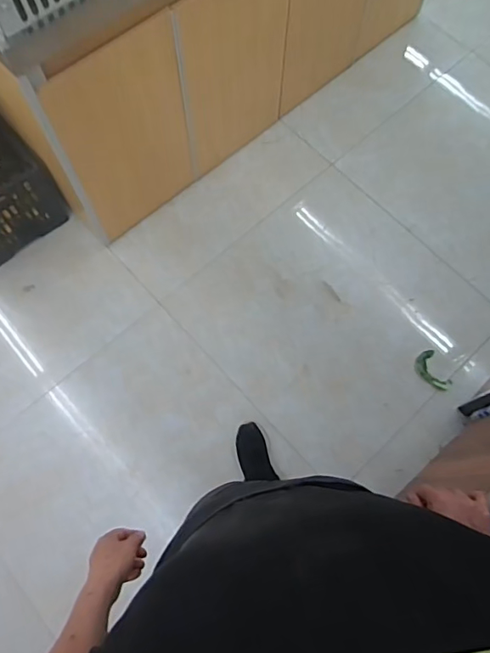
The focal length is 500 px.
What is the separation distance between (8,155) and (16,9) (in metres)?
0.78

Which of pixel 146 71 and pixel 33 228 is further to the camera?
pixel 33 228

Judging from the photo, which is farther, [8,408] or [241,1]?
[8,408]

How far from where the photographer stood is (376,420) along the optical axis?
58.08 inches

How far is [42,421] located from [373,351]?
1.00 metres

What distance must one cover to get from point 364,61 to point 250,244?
0.83 meters

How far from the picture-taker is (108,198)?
58.79 inches

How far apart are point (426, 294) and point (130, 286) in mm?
955

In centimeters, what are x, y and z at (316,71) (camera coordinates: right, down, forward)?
(24.0, -85.5, 168.9)

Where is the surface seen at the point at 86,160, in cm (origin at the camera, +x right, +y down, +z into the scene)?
(-42.6, -44.6, 135.6)

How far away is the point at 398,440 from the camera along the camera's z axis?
1460mm

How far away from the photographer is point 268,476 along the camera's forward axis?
4.498ft

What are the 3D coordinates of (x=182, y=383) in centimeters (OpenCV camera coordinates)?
(-19.0, 17.3, 153.2)

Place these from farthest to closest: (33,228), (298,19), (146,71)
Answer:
1. (33,228)
2. (298,19)
3. (146,71)

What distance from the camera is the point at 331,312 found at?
1593 mm

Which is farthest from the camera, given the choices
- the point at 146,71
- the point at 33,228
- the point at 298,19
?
the point at 33,228

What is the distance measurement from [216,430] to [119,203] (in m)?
0.74

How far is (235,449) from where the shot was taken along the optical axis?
4.770ft

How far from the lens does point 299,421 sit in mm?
1443

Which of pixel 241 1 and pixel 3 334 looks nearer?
pixel 241 1

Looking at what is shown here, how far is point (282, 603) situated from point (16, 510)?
1314 mm

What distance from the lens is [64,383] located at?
1511 mm

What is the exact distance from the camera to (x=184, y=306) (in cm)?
161.2
